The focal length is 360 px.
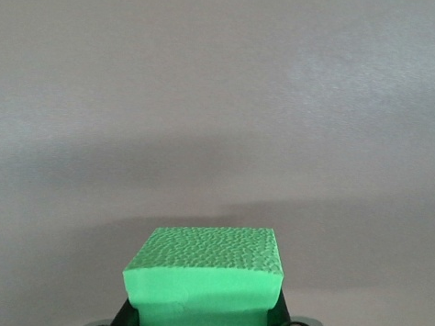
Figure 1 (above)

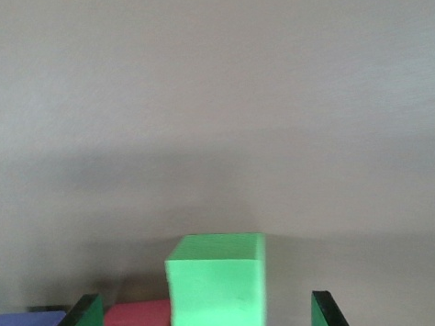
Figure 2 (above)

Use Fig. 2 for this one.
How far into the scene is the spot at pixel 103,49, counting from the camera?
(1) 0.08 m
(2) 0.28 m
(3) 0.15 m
2
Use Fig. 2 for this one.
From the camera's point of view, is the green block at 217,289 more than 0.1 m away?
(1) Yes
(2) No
1
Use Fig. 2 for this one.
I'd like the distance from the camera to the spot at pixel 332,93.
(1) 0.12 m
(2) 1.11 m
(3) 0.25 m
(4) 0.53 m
3
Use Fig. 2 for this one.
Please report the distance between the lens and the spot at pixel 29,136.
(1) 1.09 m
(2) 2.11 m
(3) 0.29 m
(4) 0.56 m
3
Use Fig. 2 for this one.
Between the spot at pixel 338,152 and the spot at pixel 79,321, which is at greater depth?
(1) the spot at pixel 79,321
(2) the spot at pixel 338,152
2
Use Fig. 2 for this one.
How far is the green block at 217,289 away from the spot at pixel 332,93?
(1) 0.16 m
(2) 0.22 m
1
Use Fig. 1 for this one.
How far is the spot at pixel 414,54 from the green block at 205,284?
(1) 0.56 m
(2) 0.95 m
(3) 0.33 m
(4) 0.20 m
4
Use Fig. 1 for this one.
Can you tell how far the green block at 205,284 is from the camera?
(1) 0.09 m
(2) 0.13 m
2
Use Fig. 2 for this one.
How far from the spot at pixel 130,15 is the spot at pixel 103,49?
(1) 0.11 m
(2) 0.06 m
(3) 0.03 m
3
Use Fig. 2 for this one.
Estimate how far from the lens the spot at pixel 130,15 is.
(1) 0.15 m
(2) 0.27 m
2
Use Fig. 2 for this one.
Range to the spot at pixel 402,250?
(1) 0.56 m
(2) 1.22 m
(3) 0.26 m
3
